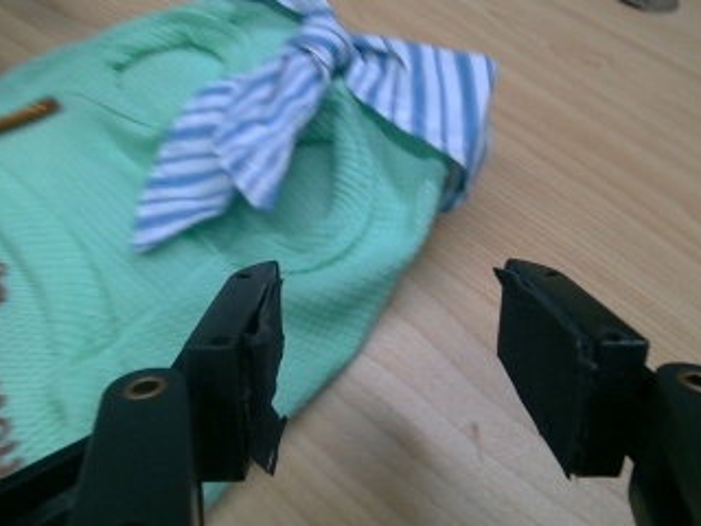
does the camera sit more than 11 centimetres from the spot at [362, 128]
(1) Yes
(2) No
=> 1
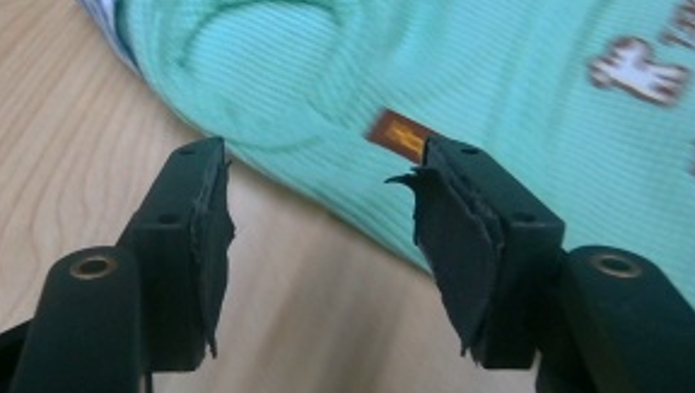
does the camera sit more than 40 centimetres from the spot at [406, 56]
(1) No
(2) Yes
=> 1
